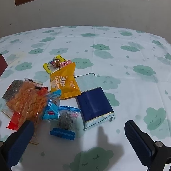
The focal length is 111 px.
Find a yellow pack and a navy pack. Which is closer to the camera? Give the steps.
Yellow pack: pixel (64, 80), depth ≈ 21.9 cm
Navy pack: pixel (93, 104), depth ≈ 19.7 cm
Compare the depths: 19.7 < 21.9
Closer: navy pack
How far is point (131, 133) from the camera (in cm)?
8.7
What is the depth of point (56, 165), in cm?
14.3
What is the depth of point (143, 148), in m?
0.064
